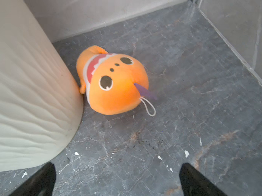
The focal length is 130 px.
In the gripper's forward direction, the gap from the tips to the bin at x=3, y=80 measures 5cm.
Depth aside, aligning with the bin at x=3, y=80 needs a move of 10cm left and 5cm up.
